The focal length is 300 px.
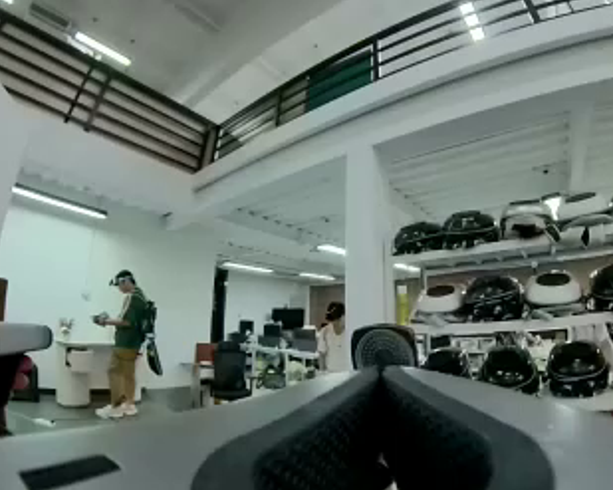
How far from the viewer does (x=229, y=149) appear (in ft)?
12.758

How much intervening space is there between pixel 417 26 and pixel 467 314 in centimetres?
243.7

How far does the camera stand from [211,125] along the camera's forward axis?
4075mm

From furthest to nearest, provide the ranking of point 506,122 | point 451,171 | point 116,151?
point 116,151
point 451,171
point 506,122

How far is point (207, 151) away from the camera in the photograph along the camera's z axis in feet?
13.041

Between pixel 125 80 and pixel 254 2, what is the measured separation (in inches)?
98.61

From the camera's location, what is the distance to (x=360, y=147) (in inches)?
80.57

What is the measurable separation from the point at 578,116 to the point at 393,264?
1.755 m

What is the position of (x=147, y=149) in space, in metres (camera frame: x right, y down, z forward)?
(-1.919, -1.086, 3.424)

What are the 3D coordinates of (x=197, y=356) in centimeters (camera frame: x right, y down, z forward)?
(-177.8, 175.8, 475.2)

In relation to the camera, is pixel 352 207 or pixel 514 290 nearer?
pixel 514 290

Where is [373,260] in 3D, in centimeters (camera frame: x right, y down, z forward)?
(40.9, 10.1, 180.7)

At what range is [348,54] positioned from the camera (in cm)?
266.5

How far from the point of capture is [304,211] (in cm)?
422.5

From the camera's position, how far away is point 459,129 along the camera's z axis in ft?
5.523

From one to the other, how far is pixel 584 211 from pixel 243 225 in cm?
387.8

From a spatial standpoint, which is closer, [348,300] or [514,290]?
[514,290]

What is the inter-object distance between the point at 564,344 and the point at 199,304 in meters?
4.928

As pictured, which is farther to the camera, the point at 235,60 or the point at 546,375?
the point at 235,60

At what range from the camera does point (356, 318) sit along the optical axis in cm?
181.3

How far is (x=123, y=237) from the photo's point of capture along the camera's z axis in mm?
4277

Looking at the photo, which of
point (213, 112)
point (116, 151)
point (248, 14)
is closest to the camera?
point (116, 151)

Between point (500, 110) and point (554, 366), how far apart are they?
1516 mm
